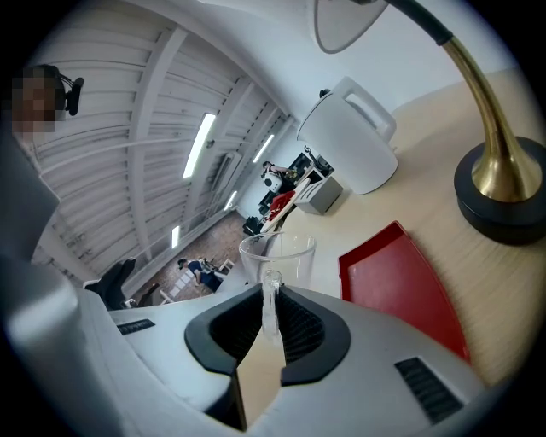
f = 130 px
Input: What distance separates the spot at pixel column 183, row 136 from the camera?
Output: ~206.6 centimeters.
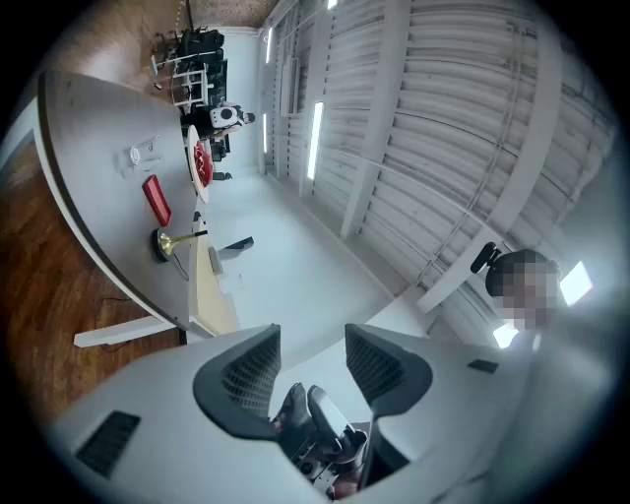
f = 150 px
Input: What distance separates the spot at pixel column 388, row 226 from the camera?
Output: ~224.4 centimeters.
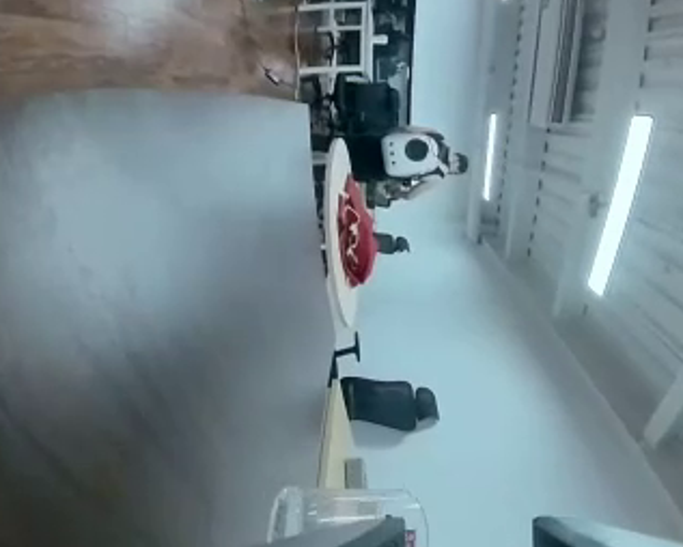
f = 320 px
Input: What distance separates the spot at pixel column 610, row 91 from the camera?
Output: ~212.9 centimeters.
